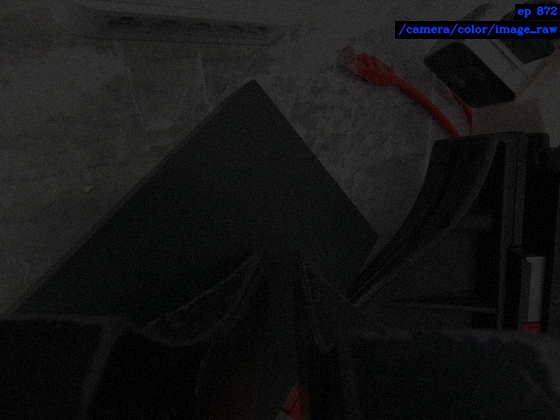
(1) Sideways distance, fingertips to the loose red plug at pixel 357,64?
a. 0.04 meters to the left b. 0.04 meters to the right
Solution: b.
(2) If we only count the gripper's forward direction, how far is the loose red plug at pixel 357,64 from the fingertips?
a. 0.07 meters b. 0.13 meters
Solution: b.
